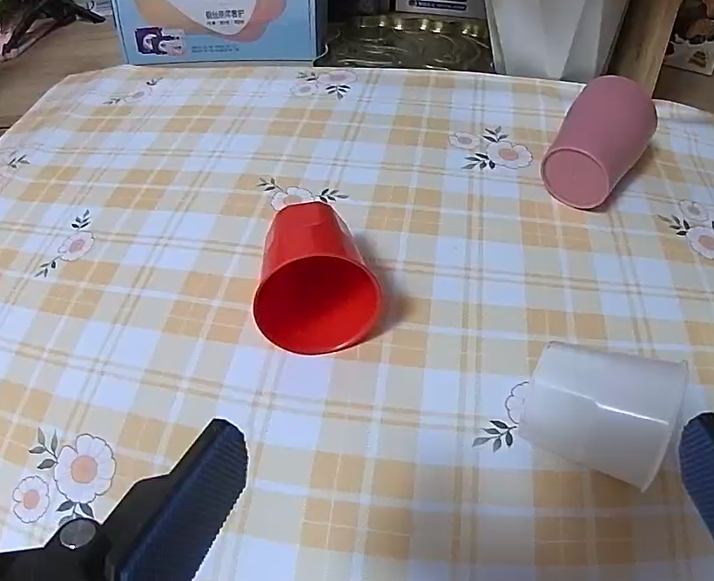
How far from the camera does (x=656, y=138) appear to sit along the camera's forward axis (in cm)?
42.0

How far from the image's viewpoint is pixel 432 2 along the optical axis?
66.8 cm

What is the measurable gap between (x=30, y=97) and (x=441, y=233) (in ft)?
2.023

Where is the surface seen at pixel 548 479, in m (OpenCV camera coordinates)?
(0.088, 0.092, 0.233)

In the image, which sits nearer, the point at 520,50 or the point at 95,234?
the point at 95,234

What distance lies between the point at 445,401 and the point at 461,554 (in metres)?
0.080

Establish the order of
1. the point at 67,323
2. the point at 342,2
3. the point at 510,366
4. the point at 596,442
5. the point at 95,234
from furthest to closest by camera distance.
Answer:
the point at 342,2
the point at 95,234
the point at 67,323
the point at 510,366
the point at 596,442

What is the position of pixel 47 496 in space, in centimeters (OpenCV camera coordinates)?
(-16.7, 10.6, 23.2)

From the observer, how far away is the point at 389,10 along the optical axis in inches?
26.95

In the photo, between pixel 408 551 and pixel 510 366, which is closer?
pixel 408 551

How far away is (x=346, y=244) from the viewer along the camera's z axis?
0.271 metres

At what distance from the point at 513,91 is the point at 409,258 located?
248mm

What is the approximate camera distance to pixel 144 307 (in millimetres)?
314

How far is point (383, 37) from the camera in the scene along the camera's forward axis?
2.082 feet

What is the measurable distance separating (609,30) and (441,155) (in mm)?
228

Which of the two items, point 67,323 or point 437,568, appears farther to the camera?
point 67,323

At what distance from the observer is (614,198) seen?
0.371 m

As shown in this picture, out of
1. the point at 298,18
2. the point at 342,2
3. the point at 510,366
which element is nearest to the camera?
the point at 510,366

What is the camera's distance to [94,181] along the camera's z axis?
406 millimetres

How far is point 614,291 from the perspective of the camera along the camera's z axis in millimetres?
308

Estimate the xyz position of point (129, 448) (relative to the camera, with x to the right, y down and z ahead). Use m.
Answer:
(-0.121, 0.081, 0.253)

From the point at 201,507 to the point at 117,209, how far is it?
1.110 ft

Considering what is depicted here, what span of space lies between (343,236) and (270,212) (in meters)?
0.104
